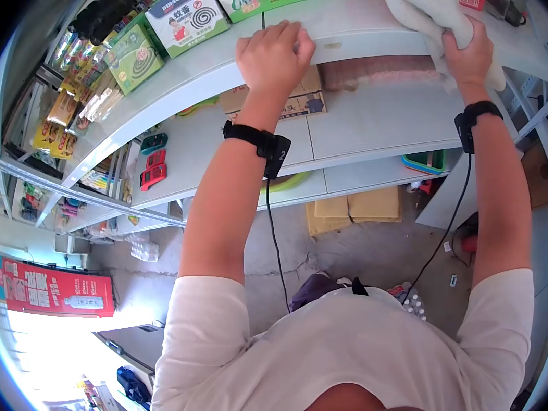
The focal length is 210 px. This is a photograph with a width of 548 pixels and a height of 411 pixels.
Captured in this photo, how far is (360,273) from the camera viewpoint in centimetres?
127.6

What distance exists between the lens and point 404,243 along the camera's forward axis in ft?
4.135

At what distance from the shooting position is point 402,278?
121.5 cm

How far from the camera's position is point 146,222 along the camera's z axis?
137.1 cm

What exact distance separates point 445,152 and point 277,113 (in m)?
0.857

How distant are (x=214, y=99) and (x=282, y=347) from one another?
90.5cm

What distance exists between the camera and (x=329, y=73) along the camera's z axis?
25.00 inches

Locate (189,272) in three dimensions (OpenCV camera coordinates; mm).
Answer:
(-101, 79, 227)

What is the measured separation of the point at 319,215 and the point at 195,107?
3.142 ft

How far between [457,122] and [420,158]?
0.571 meters

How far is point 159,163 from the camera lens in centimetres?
82.7

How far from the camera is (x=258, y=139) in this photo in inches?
10.38

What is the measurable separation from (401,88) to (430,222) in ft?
3.442

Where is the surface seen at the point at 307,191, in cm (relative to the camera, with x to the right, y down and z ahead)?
(15.7, -6.4, 97.9)

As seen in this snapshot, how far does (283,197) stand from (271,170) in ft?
2.153

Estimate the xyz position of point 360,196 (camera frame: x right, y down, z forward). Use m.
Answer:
(0.556, -0.056, 1.278)

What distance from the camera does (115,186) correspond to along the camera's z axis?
816mm

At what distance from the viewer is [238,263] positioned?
10.29 inches
